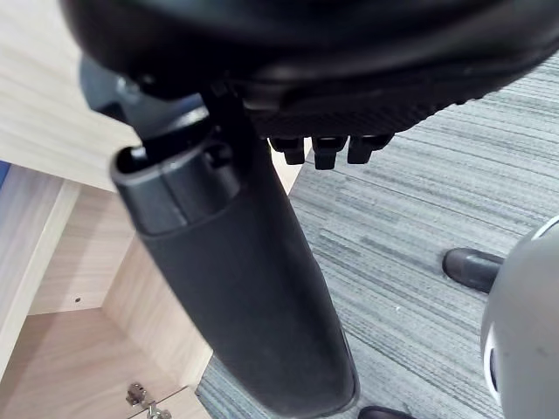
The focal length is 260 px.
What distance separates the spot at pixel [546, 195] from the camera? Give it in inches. 19 in
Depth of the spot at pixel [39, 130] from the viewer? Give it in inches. 9 in
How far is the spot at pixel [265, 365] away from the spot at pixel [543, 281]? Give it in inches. 7 in
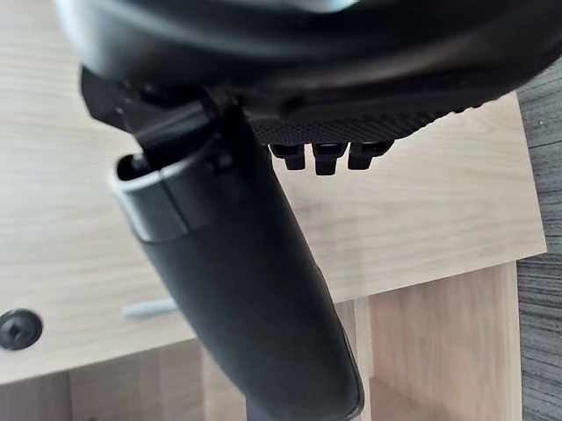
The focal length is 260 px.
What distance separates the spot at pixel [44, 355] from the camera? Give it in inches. 7 in
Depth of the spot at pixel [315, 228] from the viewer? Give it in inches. 12 in
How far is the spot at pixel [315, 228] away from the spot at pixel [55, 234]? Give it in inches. 9 in
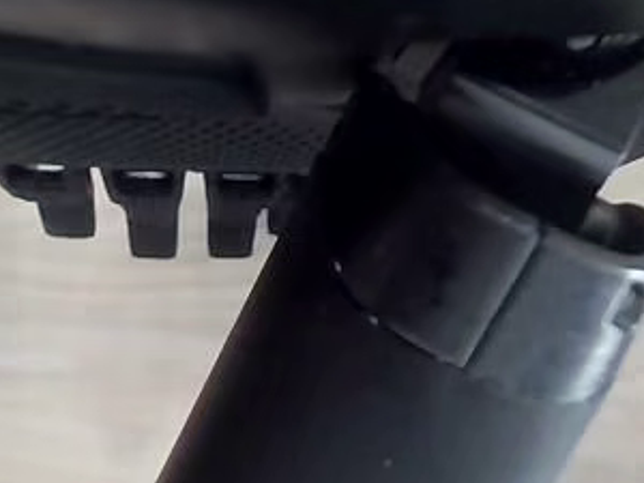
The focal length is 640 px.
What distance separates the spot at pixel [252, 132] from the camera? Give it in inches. 3 in
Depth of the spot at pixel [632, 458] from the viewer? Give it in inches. 8 in
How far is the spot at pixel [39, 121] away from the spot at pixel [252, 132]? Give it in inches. 1 in
